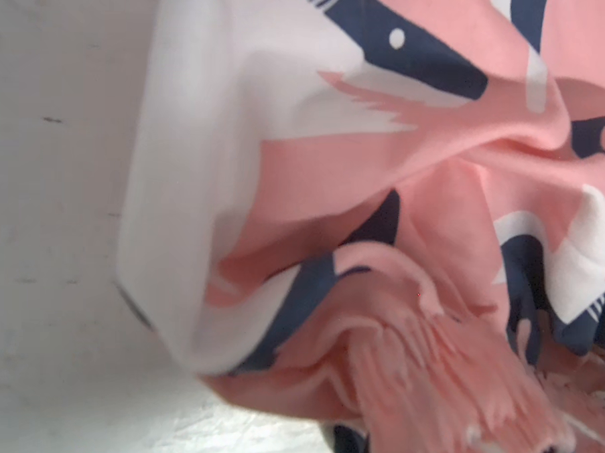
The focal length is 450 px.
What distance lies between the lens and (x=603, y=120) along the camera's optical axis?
0.125 meters

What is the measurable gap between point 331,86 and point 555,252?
0.083m

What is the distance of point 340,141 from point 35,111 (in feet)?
0.217

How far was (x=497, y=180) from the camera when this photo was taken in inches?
4.70

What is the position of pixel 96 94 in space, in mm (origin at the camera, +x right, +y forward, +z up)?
(-45, 117, 29)

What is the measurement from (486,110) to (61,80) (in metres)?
0.099

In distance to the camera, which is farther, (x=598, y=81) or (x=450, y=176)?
(x=598, y=81)

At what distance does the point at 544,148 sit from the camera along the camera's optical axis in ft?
0.372

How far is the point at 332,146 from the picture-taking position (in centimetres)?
10.5

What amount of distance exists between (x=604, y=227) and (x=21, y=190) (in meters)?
0.148

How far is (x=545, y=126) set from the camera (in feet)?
0.358

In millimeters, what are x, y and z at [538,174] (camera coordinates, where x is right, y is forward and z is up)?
(65, 112, 13)

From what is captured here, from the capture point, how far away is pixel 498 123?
0.107 m

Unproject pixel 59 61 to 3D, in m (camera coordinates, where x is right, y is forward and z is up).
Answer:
(-0.051, 0.115, 0.035)

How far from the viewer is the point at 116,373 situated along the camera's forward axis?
0.417 feet

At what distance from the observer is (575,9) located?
5.04 inches

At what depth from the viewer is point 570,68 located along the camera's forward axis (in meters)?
0.132

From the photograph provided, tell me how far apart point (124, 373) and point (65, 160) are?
0.050m

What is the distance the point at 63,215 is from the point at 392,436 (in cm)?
8.8

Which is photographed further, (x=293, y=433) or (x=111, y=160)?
(x=293, y=433)
